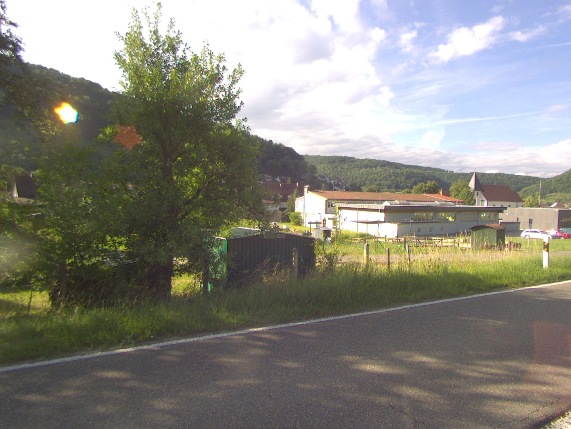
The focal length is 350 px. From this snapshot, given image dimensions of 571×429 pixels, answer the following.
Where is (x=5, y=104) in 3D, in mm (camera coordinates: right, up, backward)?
(-5486, 2068, -6947)

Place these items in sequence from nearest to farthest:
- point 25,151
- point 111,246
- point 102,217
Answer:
point 102,217, point 25,151, point 111,246

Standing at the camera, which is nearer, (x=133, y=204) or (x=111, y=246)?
(x=133, y=204)

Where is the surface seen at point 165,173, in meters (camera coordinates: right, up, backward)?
(-2.20, 0.72, -6.50)

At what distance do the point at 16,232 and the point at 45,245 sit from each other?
56 cm

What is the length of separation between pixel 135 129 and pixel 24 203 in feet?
8.63

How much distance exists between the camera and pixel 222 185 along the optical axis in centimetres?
730

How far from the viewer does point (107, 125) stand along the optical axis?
21.2 ft

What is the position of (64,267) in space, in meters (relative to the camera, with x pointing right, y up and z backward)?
(-4.08, -0.93, -6.51)

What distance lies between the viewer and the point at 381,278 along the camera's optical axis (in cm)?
677

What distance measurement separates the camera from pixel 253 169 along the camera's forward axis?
777cm

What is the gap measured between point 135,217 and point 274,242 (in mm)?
3879

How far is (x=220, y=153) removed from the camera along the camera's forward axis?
698cm

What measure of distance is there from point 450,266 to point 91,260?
8.00 meters

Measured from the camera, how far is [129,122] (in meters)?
6.10

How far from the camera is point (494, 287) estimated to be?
7.43 m

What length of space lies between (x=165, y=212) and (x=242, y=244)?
2.84 meters

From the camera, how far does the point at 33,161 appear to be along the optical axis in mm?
5769

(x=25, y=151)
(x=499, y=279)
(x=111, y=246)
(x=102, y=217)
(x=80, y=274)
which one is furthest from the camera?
(x=499, y=279)

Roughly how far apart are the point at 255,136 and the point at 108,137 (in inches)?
115

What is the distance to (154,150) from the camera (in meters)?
6.85

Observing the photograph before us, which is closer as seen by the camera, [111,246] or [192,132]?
[192,132]

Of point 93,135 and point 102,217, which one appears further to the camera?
point 93,135
